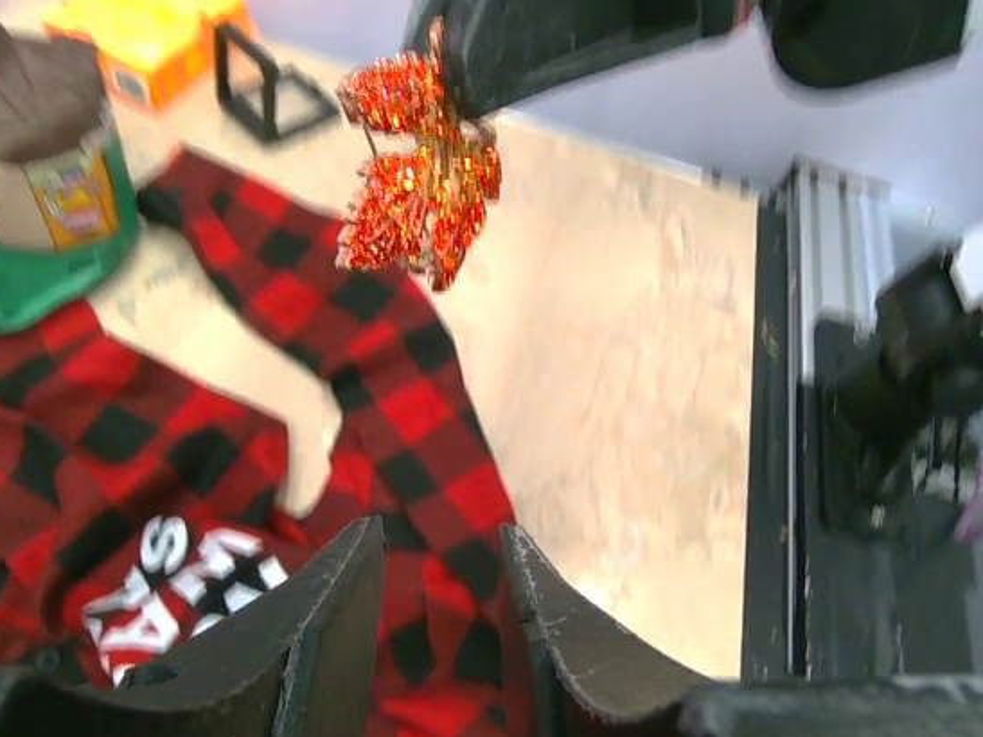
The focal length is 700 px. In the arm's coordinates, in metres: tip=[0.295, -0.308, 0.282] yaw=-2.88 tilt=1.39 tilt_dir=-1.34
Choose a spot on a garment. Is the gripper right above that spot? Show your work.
Garment: pixel (83, 511)
Going straight down, the gripper lands at: (396, 708)
Error right in the picture: about -0.166 m
Error up in the picture: about 0.092 m
Picture right, in the arm's axes = (cos(yaw), sin(yaw)) = (cos(-2.88), sin(-2.88)) = (-0.966, -0.259)
Picture up, in the arm's axes = (-sin(yaw), cos(yaw)) = (0.259, -0.966)
Move = error right * picture right + error up * picture up = -0.166 * (-0.966, -0.259) + 0.092 * (0.259, -0.966) = (0.184, -0.046) m
Target = tip + move = (0.295, -0.308) + (0.184, -0.046) = (0.479, -0.354) m
Distance to move = sqrt(0.184^2 + (-0.046)^2) = 0.190 m
Lined up (within 0.02 m)? 0.190 >= 0.02, so no
